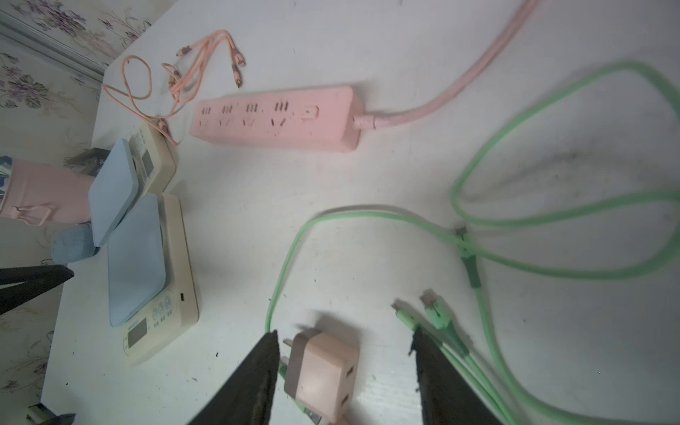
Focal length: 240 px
Input: Out of the electronic scale @ (147, 279) and the point at (59, 311), which is closer in?
[a] the electronic scale @ (147, 279) [b] the point at (59, 311)
Output: [a] the electronic scale @ (147, 279)
Input: At what distance from the camera does the point at (317, 240) appear?
[a] 11.4 cm [b] 21.3 cm [c] 6.2 cm
Output: [b] 21.3 cm
Input: i need the depth for the point at (125, 243)
[a] 8.7 cm [b] 60.5 cm [c] 31.7 cm [d] 16.6 cm
Output: [c] 31.7 cm
Input: Find the distance between the point at (531, 66) and the camera.
[a] 15.5 cm [b] 44.2 cm [c] 26.2 cm
Output: [a] 15.5 cm
Input: How far off is the point at (122, 213) from whoever took this picture?
[a] 34.8 cm [b] 18.2 cm [c] 9.5 cm
Output: [a] 34.8 cm
Input: Which is the closer of the two, the point at (77, 256) or the point at (384, 316)?
[a] the point at (77, 256) [b] the point at (384, 316)
Output: [b] the point at (384, 316)
Input: The electronic scale @ (147, 279) from the point at (122, 213), distance?
[a] 13.8 cm [b] 20.9 cm [c] 31.4 cm
Output: [a] 13.8 cm
